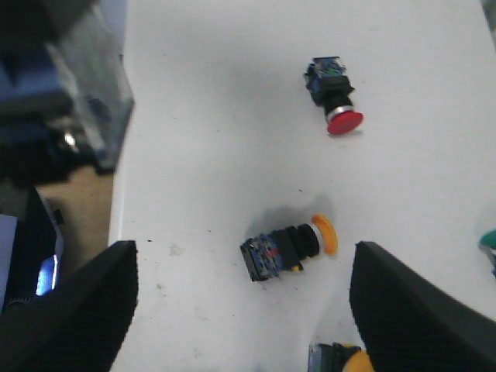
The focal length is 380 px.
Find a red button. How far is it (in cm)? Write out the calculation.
Pixel: (343, 123)
Endpoints: (328, 129), (362, 115)
Size in the image = √((362 - 328)² + (129 - 115)²) = 37 px
Physical size ≈ 3.6 cm
Depth = focal length · physical size / size in the image = 380 · 3.6 / 37 = 37.0 cm
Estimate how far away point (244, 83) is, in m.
0.387
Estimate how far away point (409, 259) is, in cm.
37.5
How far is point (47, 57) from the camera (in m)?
0.145
